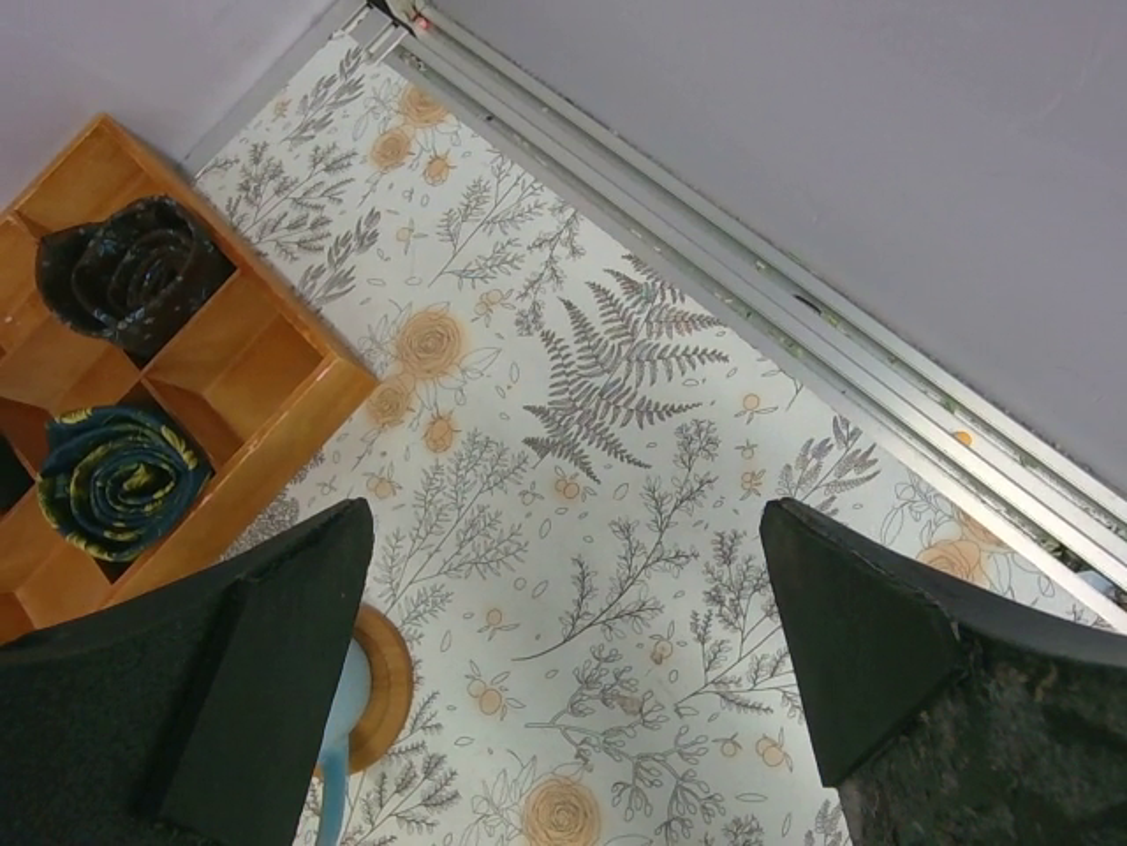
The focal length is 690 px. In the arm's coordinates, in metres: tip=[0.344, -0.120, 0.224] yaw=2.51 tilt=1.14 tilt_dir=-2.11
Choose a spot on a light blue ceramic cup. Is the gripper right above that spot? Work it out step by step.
Light blue ceramic cup: pixel (354, 688)
Going straight down, the gripper lands at: (661, 572)
Offset right in the picture ≈ -0.144 m
Offset up in the picture ≈ -0.055 m
Picture right, in the arm's axes = (cos(yaw), sin(yaw)) = (cos(2.51), sin(2.51)) = (-0.807, 0.590)
Picture up, in the arm's axes = (-sin(yaw), cos(yaw)) = (-0.590, -0.807)
Move = offset right × picture right + offset up × picture up = -0.144 × (-0.807, 0.590) + (-0.055) × (-0.590, -0.807) = (0.149, -0.041) m
New position = tip + move = (0.344, -0.120) + (0.149, -0.041) = (0.493, -0.161) m
Distance to move = √(0.149² + (-0.041)²) = 0.155 m
Lined up (within 0.02 m)? 0.155 ≥ 0.02, so no
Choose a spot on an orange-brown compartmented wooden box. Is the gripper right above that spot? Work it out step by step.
Orange-brown compartmented wooden box: pixel (256, 379)
Going straight down, the gripper lands at: (661, 572)
Offset right in the picture ≈ -0.245 m
Offset up in the picture ≈ 0.120 m
Picture right, in the arm's axes = (cos(yaw), sin(yaw)) = (cos(2.51), sin(2.51)) = (-0.807, 0.590)
Picture up, in the arm's axes = (-sin(yaw), cos(yaw)) = (-0.590, -0.807)
Move = offset right × picture right + offset up × picture up = -0.245 × (-0.807, 0.590) + 0.120 × (-0.590, -0.807) = (0.127, -0.241) m
New position = tip + move = (0.344, -0.120) + (0.127, -0.241) = (0.471, -0.361) m
Distance to move = √(0.127² + (-0.241)²) = 0.272 m
Lined up (within 0.02 m)? 0.272 ≥ 0.02, so no
